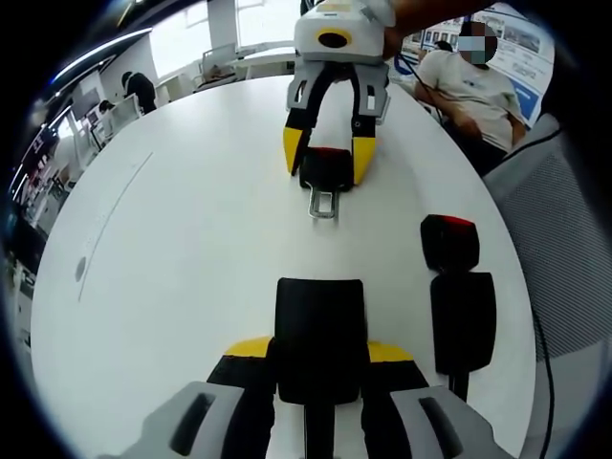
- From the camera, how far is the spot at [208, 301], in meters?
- about 0.135 meters
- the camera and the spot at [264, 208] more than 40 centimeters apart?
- no
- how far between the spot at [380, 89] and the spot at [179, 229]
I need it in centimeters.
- about 24.1 centimeters
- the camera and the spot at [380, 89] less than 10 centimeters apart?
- no
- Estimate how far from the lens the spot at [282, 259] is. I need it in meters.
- about 0.155 meters
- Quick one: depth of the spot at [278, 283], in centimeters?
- about 11.6 centimeters
